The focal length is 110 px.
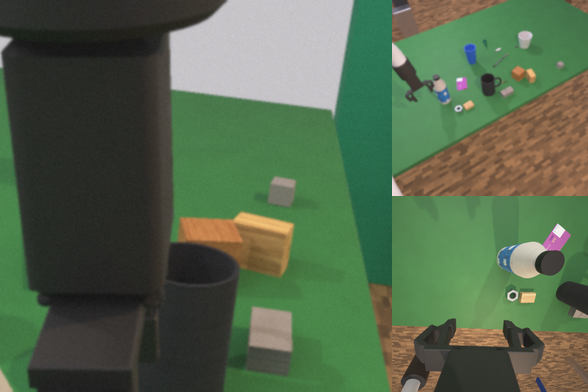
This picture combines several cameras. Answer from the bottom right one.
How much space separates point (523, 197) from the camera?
0.255 meters

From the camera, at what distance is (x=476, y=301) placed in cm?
32.4

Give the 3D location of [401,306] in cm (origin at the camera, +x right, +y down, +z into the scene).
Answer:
(-26.1, 3.6, 28.7)

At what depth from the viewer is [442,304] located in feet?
1.008

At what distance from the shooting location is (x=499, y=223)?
0.864 feet

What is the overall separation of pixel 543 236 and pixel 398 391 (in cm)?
276.3

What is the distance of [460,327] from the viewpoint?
0.346 meters

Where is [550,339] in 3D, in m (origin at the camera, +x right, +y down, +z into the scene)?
(0.919, 0.712, 1.753)

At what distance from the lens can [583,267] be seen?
0.348 meters

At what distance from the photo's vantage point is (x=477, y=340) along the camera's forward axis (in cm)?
152.2

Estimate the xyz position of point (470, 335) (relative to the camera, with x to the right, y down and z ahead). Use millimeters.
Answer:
(-284, 585, 1471)

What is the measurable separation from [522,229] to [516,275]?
0.118 m

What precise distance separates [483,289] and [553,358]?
7.376ft

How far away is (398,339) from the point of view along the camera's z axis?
4.250ft

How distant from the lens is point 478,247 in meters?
0.273

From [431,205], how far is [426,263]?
0.129 meters
